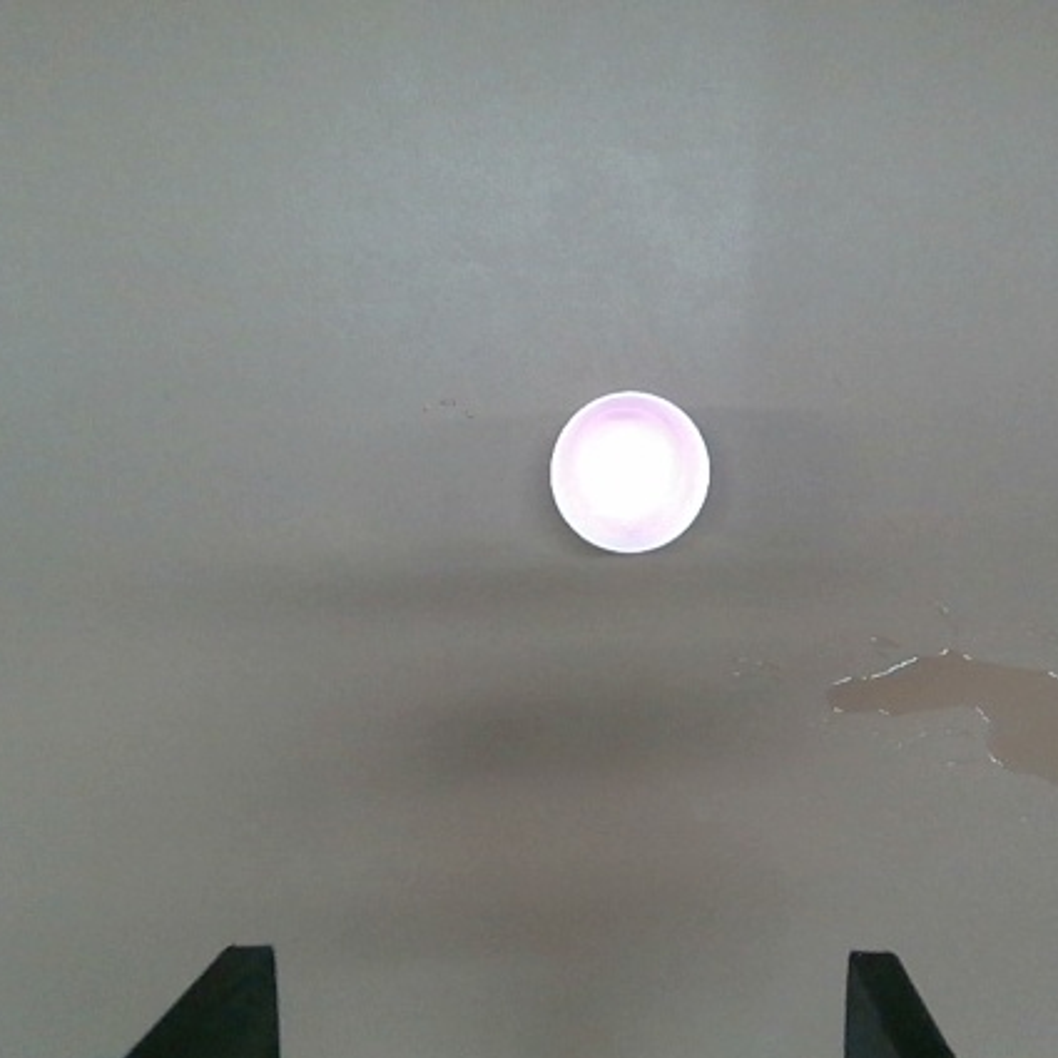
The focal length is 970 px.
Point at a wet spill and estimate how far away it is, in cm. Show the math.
Position in the image: (1054, 728)
Opposite edges: (1009, 769), (1022, 667)
Size in the image = sqrt((1022 - 1009)^2 + (769 - 667)^2) = 103 px
Actual size ≈ 6.5 cm
Depth = focal length * actual size / size in the image = 970 * 6.5 / 103 = 61.2 cm
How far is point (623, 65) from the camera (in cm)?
49.2
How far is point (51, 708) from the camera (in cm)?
55.9
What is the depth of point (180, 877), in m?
0.589
